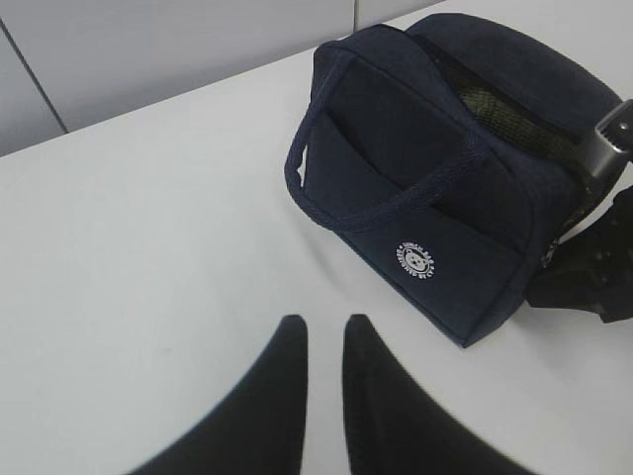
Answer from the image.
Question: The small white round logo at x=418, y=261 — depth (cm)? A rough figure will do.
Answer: ~38cm

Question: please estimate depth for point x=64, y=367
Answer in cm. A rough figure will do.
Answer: ~40cm

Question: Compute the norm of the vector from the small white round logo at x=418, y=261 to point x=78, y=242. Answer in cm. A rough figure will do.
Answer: ~32cm

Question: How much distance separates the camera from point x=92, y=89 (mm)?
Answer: ~562mm

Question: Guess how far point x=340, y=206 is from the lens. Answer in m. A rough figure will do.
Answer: ~0.41m

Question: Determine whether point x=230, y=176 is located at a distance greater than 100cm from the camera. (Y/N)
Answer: N

